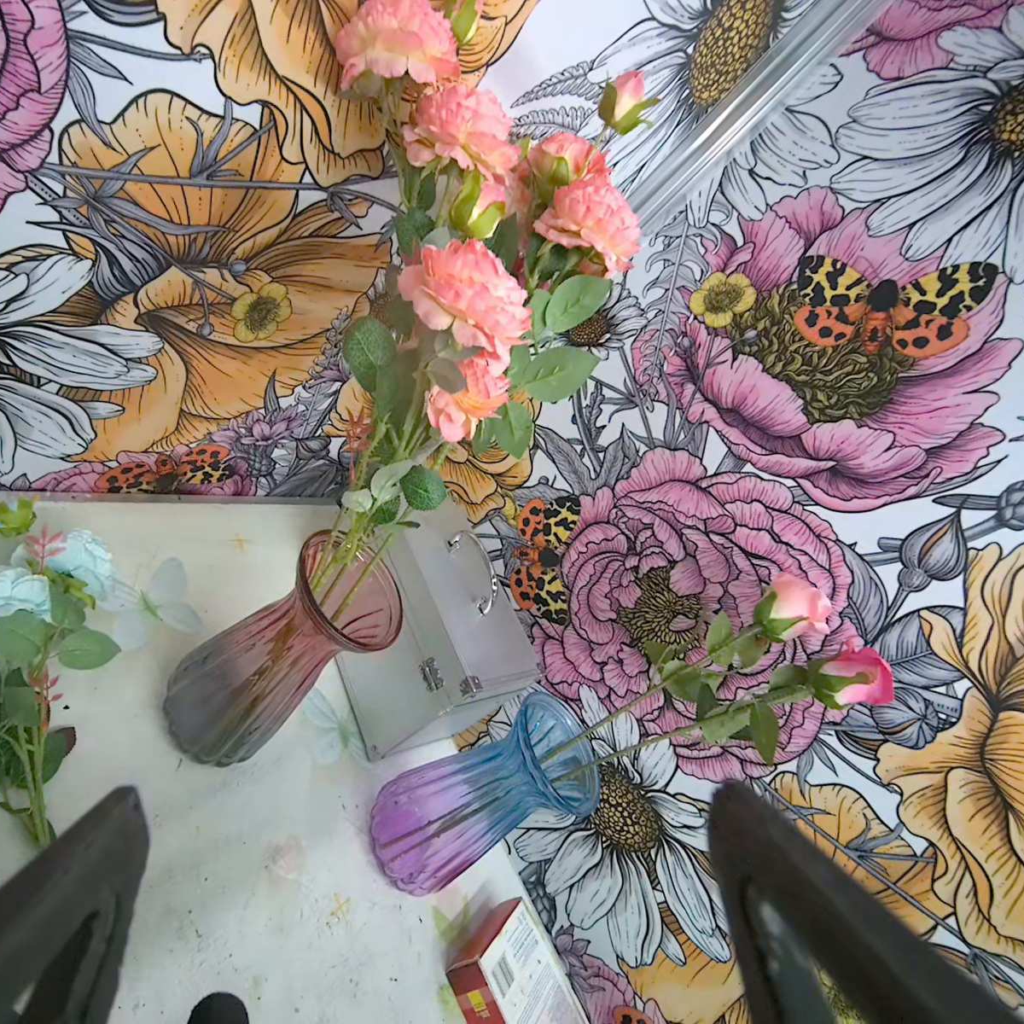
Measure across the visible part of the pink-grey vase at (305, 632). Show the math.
True size ≈ 23.1 cm
Edges: (184, 752), (380, 560)
Apparent size = √((380 − 184)² + (752 − 560)²) = 274 px
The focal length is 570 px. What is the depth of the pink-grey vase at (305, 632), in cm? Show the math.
Distance from the camera = focal length × true size / apparent size = 570 × 23.1 / 274 = 48.1 cm
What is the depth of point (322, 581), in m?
0.42
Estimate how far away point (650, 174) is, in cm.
66.1
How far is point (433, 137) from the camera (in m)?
0.37
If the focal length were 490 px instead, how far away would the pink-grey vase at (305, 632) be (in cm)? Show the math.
Distance from the camera = focal length × true size / apparent size = 490 × 23.1 / 274 = 41.3 cm
